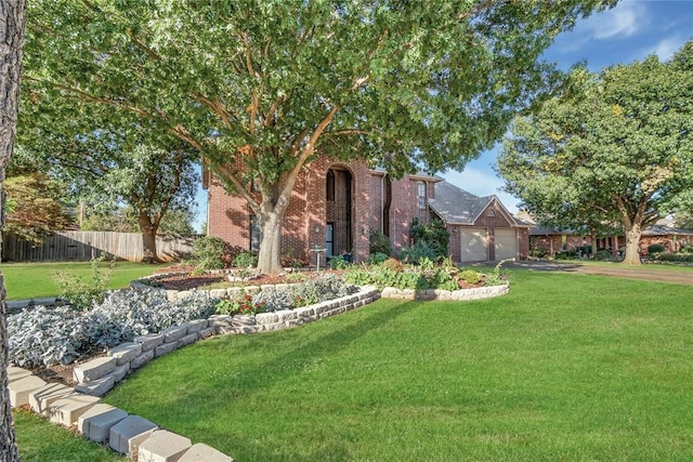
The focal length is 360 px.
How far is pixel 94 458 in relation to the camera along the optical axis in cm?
252

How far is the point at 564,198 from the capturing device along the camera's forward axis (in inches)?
802

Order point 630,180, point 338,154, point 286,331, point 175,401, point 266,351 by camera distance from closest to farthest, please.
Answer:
point 175,401 → point 266,351 → point 286,331 → point 338,154 → point 630,180

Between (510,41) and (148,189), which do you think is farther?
(148,189)

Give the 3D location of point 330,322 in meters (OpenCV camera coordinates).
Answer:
(-0.30, 1.75, 6.89)

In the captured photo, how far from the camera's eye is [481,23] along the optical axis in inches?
362

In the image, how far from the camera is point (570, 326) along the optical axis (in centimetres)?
651

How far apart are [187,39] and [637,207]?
2496cm

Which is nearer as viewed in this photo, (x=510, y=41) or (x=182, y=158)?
(x=510, y=41)

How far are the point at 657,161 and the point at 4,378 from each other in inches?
953

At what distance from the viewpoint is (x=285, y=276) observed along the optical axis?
1044 cm

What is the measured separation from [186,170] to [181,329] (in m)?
17.1

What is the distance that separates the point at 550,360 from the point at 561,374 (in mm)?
515

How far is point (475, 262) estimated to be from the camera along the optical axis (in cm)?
2272

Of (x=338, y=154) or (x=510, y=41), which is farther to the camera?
(x=338, y=154)

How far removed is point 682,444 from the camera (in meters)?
2.84

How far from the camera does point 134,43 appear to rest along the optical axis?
26.9 ft

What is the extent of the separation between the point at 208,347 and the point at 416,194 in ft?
56.0

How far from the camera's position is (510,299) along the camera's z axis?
905cm

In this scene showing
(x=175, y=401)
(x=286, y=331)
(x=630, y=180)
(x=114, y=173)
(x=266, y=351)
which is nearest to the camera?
(x=175, y=401)

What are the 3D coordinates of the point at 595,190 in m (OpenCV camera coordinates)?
(14.07, -2.27, 20.52)

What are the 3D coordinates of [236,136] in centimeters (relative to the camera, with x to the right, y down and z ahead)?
(-297, -254, 977)

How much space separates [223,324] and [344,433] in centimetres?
376
